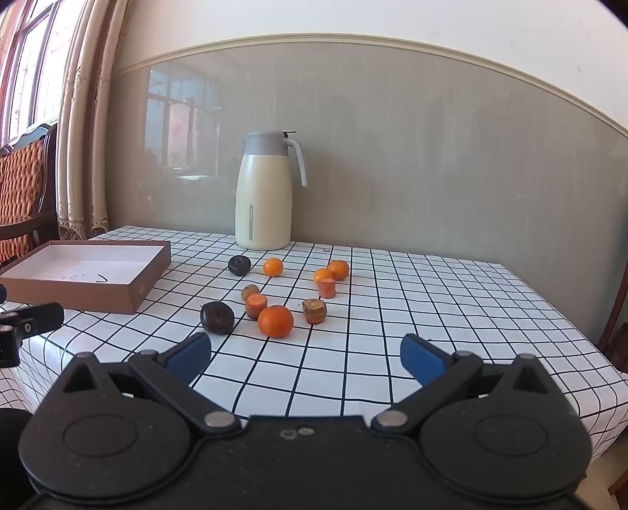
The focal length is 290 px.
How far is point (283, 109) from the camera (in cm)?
67.4
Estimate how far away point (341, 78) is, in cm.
62.6
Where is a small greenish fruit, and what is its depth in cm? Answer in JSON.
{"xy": [249, 291], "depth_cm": 41.9}
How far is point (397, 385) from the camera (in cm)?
27.1
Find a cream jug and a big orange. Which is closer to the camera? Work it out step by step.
Cream jug: pixel (264, 196), depth ≈ 61.8 cm
Big orange: pixel (276, 321), depth ≈ 33.5 cm
Compare the depths: 33.5 < 61.8
Answer: big orange
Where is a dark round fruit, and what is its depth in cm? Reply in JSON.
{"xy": [218, 318], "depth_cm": 33.3}
